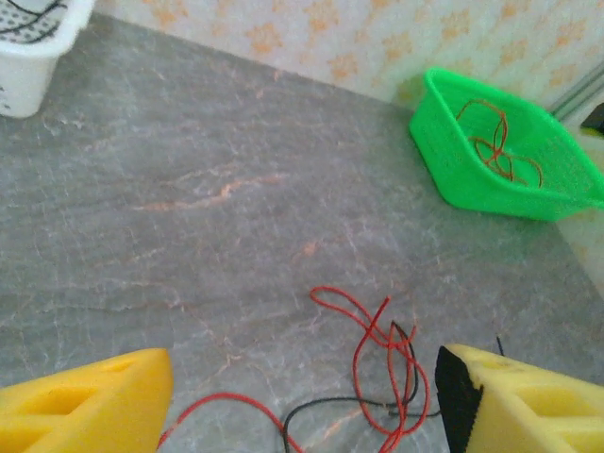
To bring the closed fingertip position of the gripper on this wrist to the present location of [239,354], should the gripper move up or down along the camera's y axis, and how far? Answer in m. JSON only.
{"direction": "down", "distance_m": 0.074}

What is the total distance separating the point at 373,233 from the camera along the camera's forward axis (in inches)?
18.71

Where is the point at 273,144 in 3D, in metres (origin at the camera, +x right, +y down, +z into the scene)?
(-0.032, -0.109, 0.490)

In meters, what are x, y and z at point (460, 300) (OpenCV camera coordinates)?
(0.208, 0.094, 0.473)

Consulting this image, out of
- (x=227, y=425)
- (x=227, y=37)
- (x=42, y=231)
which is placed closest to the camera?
(x=227, y=425)

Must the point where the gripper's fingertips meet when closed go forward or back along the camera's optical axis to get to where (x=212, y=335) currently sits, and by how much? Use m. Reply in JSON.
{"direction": "forward", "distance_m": 0.224}

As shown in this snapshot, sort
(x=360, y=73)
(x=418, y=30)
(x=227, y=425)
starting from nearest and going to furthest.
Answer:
1. (x=227, y=425)
2. (x=418, y=30)
3. (x=360, y=73)

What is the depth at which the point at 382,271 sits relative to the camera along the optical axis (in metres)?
0.45

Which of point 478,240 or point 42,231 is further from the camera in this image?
point 478,240

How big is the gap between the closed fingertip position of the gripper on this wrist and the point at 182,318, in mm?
247

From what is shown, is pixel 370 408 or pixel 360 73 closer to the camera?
pixel 370 408

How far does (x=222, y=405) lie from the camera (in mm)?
290

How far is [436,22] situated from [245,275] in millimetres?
511

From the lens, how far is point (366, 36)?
585 millimetres

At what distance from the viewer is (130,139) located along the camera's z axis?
1.304 feet

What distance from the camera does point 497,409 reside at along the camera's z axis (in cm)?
6.4

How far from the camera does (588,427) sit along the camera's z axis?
57mm

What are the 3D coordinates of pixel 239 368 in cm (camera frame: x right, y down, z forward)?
(-4.9, 11.9, 31.2)

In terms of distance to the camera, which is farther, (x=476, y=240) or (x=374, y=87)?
(x=374, y=87)

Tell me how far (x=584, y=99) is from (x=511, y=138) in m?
0.14

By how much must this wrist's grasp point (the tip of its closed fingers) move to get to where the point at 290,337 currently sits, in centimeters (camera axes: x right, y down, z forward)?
(-0.8, 6.8, 25.4)

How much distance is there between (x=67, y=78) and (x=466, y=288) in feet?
1.79

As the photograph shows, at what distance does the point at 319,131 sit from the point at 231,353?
0.35 metres

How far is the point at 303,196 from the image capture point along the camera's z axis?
45.9cm

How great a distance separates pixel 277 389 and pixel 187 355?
0.269 feet

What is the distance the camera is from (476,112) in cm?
71.1

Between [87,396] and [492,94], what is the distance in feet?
2.58
